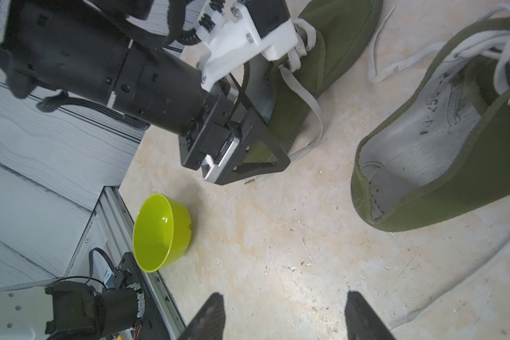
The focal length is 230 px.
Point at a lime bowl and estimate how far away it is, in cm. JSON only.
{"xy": [162, 232], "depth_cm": 40.7}
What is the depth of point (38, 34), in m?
0.126
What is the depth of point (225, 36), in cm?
16.9
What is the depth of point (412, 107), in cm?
18.4
